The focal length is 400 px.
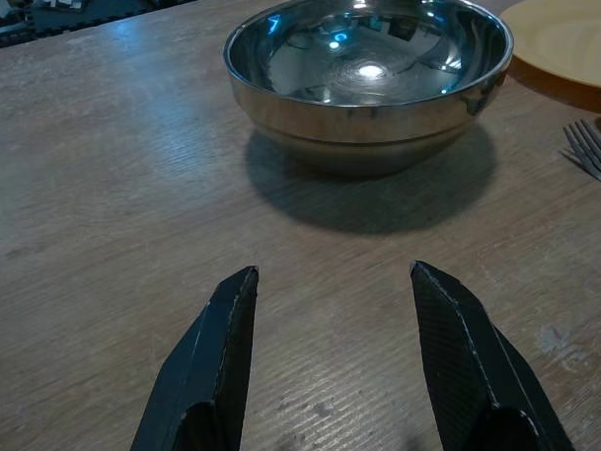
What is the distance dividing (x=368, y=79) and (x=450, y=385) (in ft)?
0.787

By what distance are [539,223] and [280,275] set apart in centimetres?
13.6

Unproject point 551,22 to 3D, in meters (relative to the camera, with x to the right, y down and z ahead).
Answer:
(0.218, -0.177, 0.347)

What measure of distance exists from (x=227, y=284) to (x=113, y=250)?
0.155 m

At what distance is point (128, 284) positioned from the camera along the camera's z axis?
0.204 m

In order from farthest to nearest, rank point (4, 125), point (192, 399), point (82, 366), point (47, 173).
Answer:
point (4, 125), point (47, 173), point (82, 366), point (192, 399)

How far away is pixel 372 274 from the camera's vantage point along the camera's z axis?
194 mm

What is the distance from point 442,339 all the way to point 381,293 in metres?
0.100

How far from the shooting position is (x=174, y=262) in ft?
0.696

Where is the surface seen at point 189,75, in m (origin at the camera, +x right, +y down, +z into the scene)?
(-0.104, -0.142, 0.377)

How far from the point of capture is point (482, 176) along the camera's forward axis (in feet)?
0.772

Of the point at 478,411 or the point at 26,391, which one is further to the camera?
the point at 26,391

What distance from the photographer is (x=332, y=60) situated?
0.939ft

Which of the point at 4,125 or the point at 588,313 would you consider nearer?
the point at 588,313

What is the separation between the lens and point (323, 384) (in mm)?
159

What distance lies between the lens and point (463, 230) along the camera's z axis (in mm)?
207

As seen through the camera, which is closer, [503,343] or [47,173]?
[503,343]

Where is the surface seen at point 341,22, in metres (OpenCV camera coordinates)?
(0.030, -0.146, 0.286)

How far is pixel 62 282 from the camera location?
0.689ft

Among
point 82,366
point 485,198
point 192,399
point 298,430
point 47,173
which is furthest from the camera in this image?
point 47,173

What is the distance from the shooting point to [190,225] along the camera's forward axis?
0.230m

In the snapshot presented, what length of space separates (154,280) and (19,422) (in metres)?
0.078
